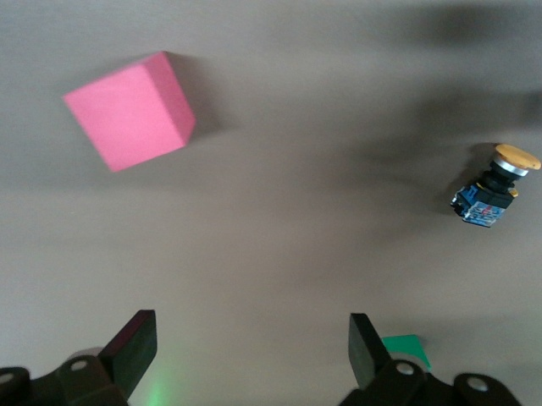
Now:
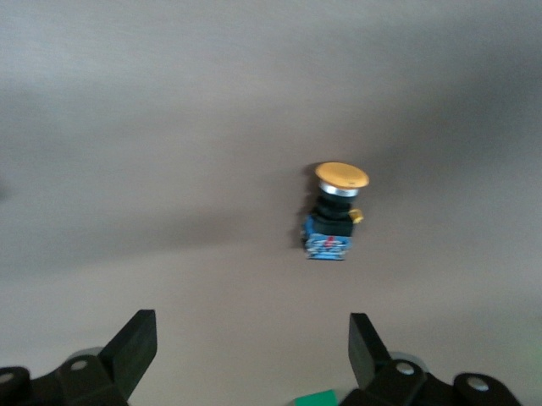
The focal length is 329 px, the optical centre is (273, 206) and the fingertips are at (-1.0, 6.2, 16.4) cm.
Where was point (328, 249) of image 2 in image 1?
[482, 216]
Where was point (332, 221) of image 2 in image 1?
[496, 193]
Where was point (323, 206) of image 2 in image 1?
[492, 180]
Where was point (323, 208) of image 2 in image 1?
[491, 181]
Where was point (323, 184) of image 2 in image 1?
[501, 161]
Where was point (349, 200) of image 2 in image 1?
[518, 178]
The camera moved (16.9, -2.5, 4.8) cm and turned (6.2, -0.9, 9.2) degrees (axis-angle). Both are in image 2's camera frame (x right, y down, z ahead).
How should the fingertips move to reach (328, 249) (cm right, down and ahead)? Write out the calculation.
Match in image 1: (482, 216)
Lens distortion: small
With the camera's turn undone = (482, 216) rotated by (-6.2, 0.9, -9.2) degrees = (492, 217)
Parallax in x = 492 − 328 = 164 px
Pixels from centre = 492 − 273 = 219 px
Depth = (focal length × move right − pixels from centre × move ahead) ÷ parallax = (329 × 16.9 − 219 × 4.8) ÷ 164 = (5560.1 − 1051.2) ÷ 164 = 4508.9 ÷ 164 = 27.5 cm
Right of the camera = (x − centre x) × depth ÷ focal length = (328 − 273) × 27.5 ÷ 329 = 4.6 cm
Down from the camera = (y − centre y) × depth ÷ focal length = (249 − 206) × 27.5 ÷ 329 = 3.6 cm
From the fingertips = (right, down, depth) − fingertips = (4.6, 3.6, 27.5) − (-1.0, 6.2, 16.4) = (5.6, -2.6, 11.1) cm
If I closed now, would that point be between the fingertips? no
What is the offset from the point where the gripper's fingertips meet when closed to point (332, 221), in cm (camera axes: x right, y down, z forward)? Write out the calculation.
Match in image 1: (496, 193)
Lens distortion: small
With the camera's turn undone = (496, 193) rotated by (-6.2, 0.9, -9.2) degrees = (500, 192)
Parallax in x = 500 − 332 = 168 px
Pixels from centre = 500 − 273 = 227 px
Depth = (focal length × move right − pixels from centre × move ahead) ÷ parallax = (329 × 16.9 − 227 × 4.8) ÷ 168 = (5560.1 − 1089.6) ÷ 168 = 4470.5 ÷ 168 = 26.6 cm
Right of the camera = (x − centre x) × depth ÷ focal length = (332 − 273) × 26.6 ÷ 329 = 4.8 cm
Down from the camera = (y − centre y) × depth ÷ focal length = (221 − 206) × 26.6 ÷ 329 = 1.2 cm
From the fingertips = (right, down, depth) − fingertips = (4.8, 1.2, 26.6) − (-1.0, 6.2, 16.4) = (5.8, -5.0, 10.2) cm
If I closed now, would that point be between the fingertips? no
